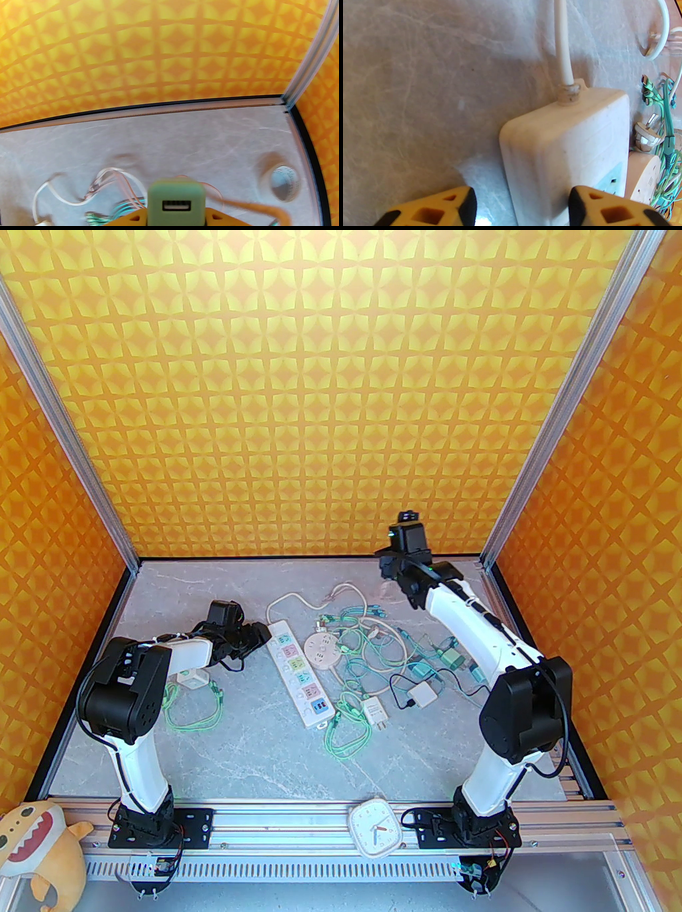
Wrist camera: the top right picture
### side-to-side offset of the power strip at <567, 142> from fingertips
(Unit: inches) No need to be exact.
Maybe 1 inch right.

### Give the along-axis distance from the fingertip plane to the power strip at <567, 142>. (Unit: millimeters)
Estimated 7 millimeters.

